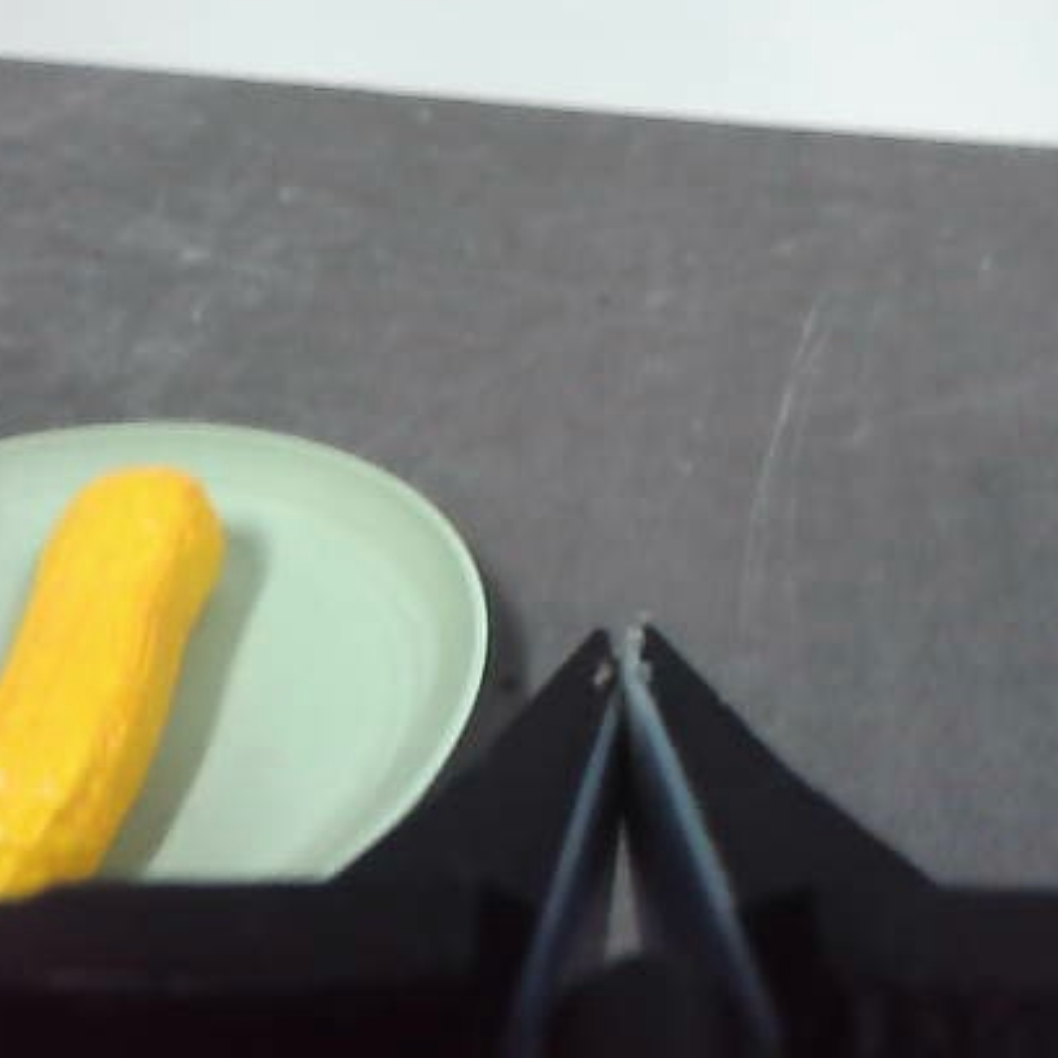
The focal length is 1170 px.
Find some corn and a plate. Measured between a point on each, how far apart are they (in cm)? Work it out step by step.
Corn: at (89, 683), depth ≈ 25.8 cm
Plate: at (385, 672), depth ≈ 31.1 cm
Offset across the image ≈ 5.4 cm
Depth offset = 31.1 - 25.8 = 5.3 cm
Distance = √(offset across the image² + depth offset²) = √(5.4² + 5.3²) = 7.6 cm
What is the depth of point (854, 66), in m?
0.74
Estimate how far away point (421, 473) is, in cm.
40.0
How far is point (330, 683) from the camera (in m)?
0.31
